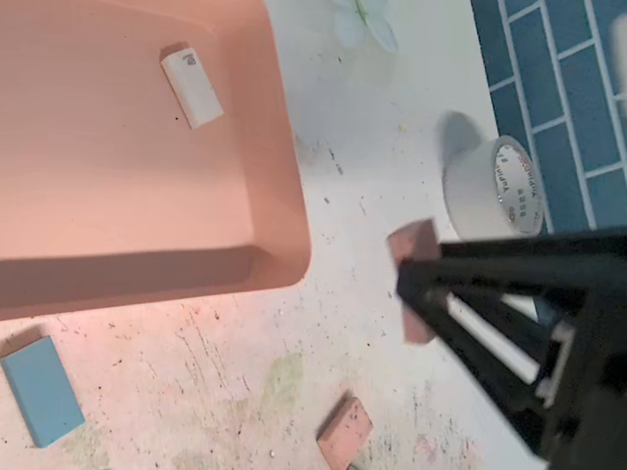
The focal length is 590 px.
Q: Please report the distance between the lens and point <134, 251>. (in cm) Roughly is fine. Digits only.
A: 32
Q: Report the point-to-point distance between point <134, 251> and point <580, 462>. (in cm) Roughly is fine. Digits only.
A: 23
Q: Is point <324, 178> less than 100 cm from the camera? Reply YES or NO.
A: YES.
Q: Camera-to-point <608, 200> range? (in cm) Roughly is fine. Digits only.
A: 69
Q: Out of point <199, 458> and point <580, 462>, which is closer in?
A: point <580, 462>
